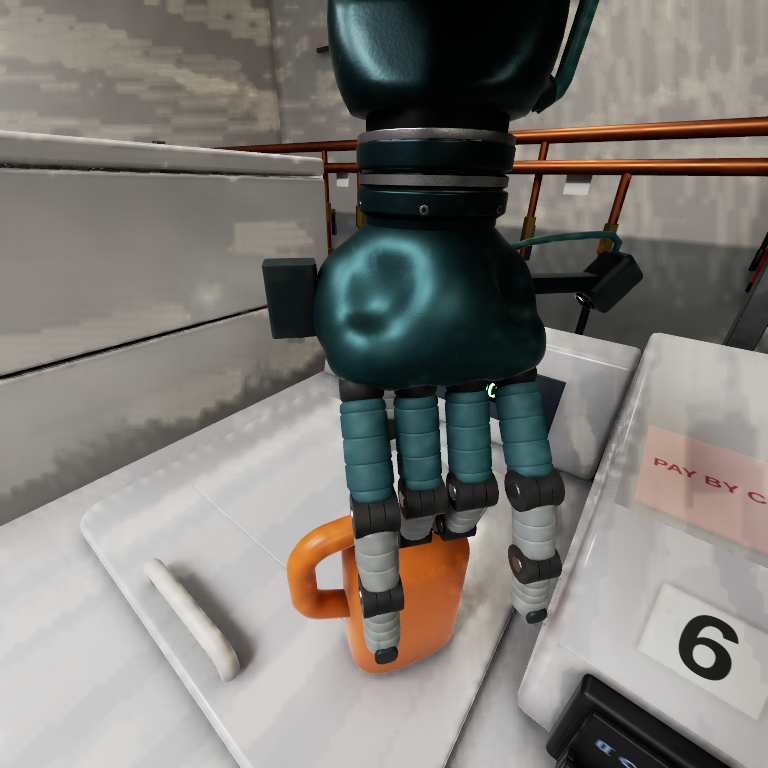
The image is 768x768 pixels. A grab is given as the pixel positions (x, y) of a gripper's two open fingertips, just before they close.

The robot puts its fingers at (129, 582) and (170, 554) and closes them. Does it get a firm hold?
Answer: No

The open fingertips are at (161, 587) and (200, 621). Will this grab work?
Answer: No

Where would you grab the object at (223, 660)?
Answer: [[168, 637], [211, 601]]

